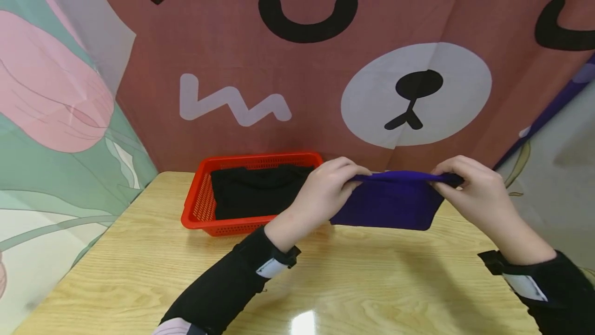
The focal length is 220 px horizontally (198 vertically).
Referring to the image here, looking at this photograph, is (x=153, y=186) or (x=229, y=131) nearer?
(x=229, y=131)

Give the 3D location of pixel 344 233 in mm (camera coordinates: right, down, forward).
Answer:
(123, 183, 554)

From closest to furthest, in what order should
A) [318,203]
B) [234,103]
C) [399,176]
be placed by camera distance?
[318,203] < [399,176] < [234,103]

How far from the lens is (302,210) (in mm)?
298

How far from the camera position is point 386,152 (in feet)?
2.08

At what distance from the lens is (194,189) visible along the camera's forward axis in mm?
533

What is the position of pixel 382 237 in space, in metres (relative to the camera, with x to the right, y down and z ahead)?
(0.215, 0.194, 0.546)

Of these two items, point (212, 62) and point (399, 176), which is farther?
point (212, 62)

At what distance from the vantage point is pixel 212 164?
62.1cm

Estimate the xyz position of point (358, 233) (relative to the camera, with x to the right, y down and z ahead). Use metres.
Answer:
(0.160, 0.184, 0.552)

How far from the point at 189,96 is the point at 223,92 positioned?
91 millimetres

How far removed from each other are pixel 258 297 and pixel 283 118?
0.46 meters

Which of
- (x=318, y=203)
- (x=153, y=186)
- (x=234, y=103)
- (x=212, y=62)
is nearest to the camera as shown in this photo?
(x=318, y=203)

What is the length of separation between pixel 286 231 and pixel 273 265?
1.91 inches

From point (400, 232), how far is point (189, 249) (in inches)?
20.59

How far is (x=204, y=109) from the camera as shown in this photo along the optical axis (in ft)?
1.86

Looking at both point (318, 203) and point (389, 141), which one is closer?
point (318, 203)

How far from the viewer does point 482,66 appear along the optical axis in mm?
448

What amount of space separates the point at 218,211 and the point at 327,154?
0.41 m

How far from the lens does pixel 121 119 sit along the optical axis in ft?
1.91

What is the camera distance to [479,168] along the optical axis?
0.30 metres

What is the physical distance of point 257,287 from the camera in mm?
308

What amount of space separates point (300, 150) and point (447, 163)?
1.271 ft
